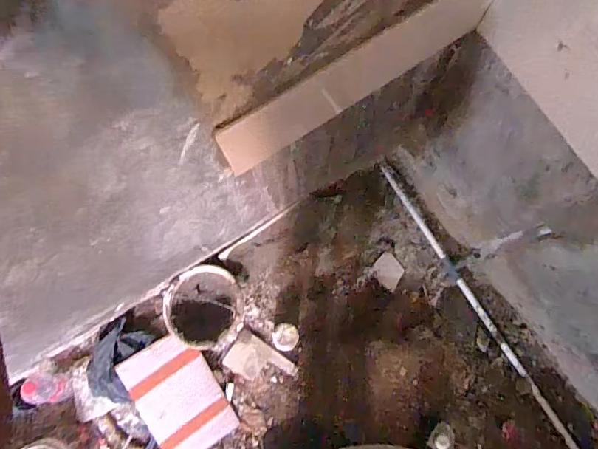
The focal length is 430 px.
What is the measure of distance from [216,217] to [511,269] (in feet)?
3.77

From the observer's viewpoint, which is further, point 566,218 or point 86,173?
point 566,218

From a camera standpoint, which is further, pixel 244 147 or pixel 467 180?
pixel 467 180

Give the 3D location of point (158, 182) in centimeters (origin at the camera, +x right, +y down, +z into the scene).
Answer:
(-23.4, -7.1, 71.6)

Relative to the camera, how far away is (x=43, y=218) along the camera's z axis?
60.9cm

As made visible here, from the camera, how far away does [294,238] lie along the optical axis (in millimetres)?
1562

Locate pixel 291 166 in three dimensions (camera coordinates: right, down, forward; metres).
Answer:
(-0.020, -0.147, 1.088)

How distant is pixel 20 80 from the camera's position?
387 mm

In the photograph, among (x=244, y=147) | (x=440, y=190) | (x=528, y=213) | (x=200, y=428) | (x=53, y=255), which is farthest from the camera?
(x=440, y=190)

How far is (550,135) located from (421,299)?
99.9cm

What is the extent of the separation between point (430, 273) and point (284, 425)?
0.83 metres

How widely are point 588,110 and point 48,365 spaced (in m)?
1.72

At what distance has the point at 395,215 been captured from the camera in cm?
180.2

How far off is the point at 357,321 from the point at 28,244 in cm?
139.3

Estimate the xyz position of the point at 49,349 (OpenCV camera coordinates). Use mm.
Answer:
(-793, 397, 1364)

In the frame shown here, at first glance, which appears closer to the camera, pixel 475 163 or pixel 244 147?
pixel 244 147

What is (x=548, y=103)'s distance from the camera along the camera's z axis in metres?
0.88

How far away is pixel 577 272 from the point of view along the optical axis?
1.14m

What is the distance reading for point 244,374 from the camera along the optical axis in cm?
156.3

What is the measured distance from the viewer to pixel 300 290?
1690 millimetres

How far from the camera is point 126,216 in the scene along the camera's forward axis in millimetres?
773

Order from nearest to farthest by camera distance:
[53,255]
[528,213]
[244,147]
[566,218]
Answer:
[53,255] < [244,147] < [566,218] < [528,213]

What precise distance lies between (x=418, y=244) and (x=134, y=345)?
1163 millimetres
